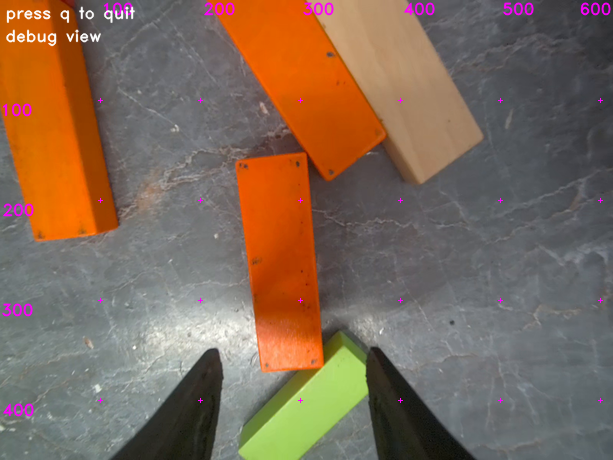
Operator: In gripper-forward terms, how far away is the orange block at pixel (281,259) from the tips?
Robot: 3 cm
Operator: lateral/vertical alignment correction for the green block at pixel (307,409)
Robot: right by 1 cm, down by 4 cm
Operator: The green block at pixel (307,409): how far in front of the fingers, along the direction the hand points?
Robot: 1 cm
